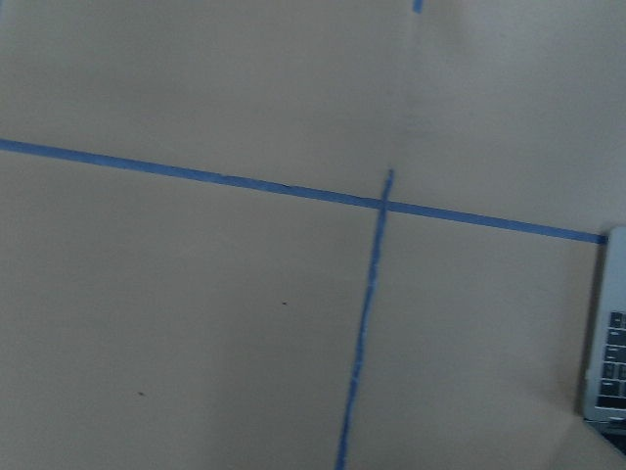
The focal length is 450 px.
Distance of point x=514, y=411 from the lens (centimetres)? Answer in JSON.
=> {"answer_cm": 48.7}
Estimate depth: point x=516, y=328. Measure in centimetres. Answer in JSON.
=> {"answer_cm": 48.9}
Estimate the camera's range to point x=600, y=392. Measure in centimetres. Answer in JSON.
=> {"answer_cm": 49.3}
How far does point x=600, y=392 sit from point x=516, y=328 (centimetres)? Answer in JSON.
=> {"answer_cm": 11.7}
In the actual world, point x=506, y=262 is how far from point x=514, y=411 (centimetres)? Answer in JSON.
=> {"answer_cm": 16.0}
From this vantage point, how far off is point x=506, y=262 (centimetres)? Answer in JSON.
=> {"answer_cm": 48.8}
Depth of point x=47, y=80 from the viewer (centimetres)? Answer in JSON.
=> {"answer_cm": 42.8}
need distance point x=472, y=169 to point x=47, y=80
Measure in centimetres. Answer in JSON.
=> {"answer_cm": 43.1}
